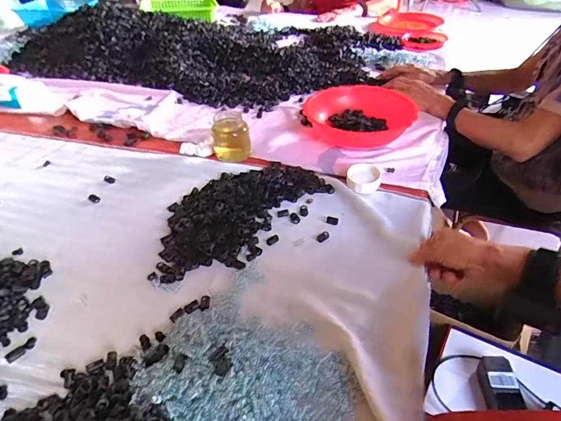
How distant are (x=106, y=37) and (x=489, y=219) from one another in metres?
1.207

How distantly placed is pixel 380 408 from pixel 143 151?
26.75 inches

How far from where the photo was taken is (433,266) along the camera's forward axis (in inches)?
20.04

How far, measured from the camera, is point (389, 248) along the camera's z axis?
579mm

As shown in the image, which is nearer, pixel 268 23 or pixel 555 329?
pixel 555 329

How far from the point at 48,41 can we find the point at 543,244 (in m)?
1.631

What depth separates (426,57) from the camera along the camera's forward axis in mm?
1204

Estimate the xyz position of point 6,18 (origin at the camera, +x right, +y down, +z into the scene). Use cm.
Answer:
(-146.7, -103.7, 223.2)

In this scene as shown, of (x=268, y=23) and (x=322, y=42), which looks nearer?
(x=322, y=42)

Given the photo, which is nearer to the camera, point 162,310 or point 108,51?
point 162,310

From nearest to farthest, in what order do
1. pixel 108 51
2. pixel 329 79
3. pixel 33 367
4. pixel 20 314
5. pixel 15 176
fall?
1. pixel 33 367
2. pixel 20 314
3. pixel 15 176
4. pixel 329 79
5. pixel 108 51

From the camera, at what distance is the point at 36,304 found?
55.1 cm

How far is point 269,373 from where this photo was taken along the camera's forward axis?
430mm

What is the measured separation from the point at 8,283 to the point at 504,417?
0.646m

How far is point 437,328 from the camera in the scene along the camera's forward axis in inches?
32.67

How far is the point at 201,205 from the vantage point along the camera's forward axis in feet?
2.181

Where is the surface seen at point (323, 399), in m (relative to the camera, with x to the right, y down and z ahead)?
(0.047, 0.205, 0.416)

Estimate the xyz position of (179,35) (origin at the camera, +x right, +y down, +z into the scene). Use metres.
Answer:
(-0.295, -0.518, 1.176)

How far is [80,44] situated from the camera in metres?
1.213

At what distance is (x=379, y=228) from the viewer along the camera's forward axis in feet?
2.038

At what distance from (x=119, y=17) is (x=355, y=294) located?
116.4 centimetres

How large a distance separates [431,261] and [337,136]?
347 mm

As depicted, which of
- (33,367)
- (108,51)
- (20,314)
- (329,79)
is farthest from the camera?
(108,51)
